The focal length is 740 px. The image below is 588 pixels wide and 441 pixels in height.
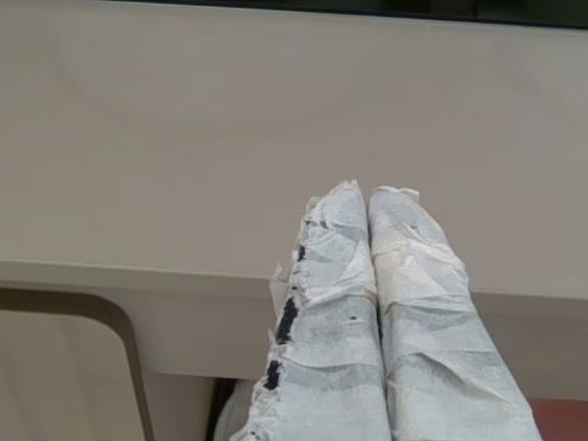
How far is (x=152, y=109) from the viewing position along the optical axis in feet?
1.514

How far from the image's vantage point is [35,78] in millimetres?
482

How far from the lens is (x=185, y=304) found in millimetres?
376

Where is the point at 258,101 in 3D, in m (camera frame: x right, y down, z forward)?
(-0.021, -0.075, 0.471)

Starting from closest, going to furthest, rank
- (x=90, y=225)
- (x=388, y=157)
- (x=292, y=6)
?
(x=90, y=225), (x=388, y=157), (x=292, y=6)

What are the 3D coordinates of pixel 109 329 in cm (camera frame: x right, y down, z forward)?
(-9.4, 5.6, 38.0)

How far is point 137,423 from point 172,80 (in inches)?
8.55

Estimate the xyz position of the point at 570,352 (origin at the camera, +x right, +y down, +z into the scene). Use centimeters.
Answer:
(14.6, 6.9, 38.2)

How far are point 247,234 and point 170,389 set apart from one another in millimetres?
157

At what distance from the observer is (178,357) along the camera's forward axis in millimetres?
402

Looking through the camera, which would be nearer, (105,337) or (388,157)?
(105,337)

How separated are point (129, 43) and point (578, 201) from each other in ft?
1.020

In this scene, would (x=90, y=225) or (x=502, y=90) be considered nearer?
(x=90, y=225)

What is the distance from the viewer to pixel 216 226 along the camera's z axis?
0.387 meters

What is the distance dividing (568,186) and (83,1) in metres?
0.367

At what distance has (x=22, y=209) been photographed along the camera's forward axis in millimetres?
391

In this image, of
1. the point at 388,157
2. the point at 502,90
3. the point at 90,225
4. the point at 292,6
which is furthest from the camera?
the point at 292,6

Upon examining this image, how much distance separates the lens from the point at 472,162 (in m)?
0.434

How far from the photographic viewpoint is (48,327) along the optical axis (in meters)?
0.382

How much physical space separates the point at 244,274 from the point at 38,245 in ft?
0.347

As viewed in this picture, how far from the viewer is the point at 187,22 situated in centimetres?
53.9

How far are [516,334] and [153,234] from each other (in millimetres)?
193

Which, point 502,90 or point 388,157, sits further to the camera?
point 502,90
